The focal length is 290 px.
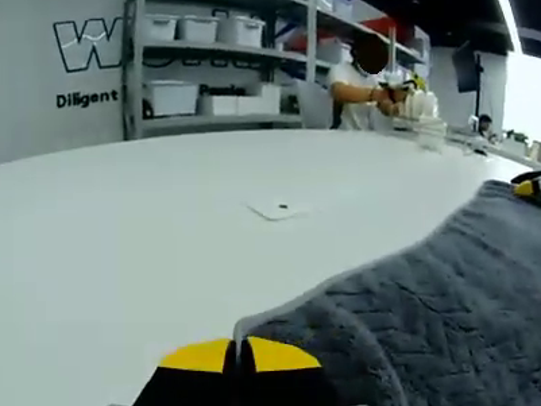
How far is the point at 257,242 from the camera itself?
0.784 ft

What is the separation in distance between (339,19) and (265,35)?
2.654ft

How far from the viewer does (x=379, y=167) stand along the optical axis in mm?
560

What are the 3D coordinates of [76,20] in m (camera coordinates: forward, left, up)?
(1.545, 1.485, 1.499)

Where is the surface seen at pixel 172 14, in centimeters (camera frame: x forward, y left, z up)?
(203.4, 81.5, 169.7)

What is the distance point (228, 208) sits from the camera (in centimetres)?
30.5

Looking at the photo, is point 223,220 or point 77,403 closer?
point 77,403

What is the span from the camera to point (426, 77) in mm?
4255

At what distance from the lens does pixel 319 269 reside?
0.206 meters

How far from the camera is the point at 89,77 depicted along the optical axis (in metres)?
1.805

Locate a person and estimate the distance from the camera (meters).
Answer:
[364, 95], 1.346 meters

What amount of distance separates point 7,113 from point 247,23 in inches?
78.89

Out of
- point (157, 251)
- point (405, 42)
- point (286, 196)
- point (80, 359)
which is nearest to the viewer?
point (80, 359)

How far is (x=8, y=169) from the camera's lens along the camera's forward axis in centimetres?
44.3

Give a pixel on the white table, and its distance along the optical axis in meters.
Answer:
(69, 267), 0.173 meters

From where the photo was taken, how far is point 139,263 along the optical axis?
0.629ft

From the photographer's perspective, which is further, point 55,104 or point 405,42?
point 405,42

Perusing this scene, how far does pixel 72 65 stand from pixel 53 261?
2332 mm

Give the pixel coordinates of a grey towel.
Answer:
(448,321)

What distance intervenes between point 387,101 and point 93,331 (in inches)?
58.14
